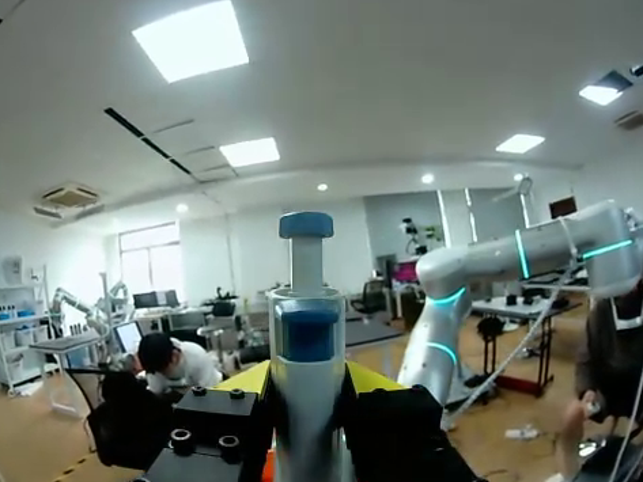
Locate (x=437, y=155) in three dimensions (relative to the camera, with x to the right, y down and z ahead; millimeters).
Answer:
(1681, -1252, 3841)

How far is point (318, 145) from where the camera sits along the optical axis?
3240 millimetres

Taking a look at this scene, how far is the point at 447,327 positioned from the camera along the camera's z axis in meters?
0.508

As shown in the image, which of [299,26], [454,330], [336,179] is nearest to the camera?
[454,330]

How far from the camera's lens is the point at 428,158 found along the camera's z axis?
13.005 ft

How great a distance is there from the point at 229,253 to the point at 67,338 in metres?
3.367

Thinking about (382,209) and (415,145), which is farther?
(382,209)

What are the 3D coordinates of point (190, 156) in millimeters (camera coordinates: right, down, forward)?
(-1434, -955, 2885)

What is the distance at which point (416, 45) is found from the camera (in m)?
1.592

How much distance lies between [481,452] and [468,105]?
9.702 feet

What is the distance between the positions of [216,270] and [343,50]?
4.455m

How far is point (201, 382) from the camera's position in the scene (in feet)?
4.926

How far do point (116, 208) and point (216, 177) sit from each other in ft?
5.697

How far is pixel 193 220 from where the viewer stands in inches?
205.97

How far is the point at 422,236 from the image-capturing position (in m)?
2.373

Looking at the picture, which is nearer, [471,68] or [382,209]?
[471,68]

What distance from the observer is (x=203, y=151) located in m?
2.834

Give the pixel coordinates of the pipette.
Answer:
(306,391)
